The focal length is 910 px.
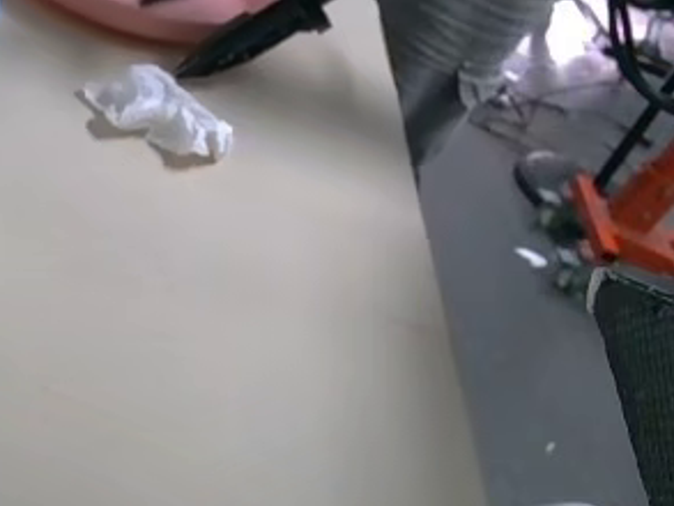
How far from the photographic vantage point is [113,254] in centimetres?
34.3

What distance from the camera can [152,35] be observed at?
0.487 meters

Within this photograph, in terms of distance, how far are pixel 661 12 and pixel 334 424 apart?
1.049 feet

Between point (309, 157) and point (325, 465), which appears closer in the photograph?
point (325, 465)

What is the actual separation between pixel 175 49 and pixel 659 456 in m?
0.440

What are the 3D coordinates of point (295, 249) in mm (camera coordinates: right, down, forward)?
(-19, -2, 399)

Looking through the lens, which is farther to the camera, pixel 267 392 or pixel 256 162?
pixel 256 162

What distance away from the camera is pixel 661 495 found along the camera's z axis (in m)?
0.096

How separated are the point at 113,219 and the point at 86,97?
0.089 meters

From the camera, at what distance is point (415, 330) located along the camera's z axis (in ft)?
1.295

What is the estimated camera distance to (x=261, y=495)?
0.948ft

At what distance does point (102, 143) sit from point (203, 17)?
6.24 inches

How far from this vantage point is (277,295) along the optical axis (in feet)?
1.213

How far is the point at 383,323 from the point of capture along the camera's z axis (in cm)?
38.9

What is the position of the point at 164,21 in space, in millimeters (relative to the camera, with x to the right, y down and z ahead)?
(-94, -127, 483)

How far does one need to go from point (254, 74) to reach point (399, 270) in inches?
6.21

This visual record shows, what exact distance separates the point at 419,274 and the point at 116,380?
176mm

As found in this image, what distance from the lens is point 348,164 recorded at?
477 millimetres

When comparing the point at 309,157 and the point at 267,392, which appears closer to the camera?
the point at 267,392

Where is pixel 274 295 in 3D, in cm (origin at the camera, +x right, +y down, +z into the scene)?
(-2.6, 1.7, 37.0)

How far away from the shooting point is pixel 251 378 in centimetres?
32.8
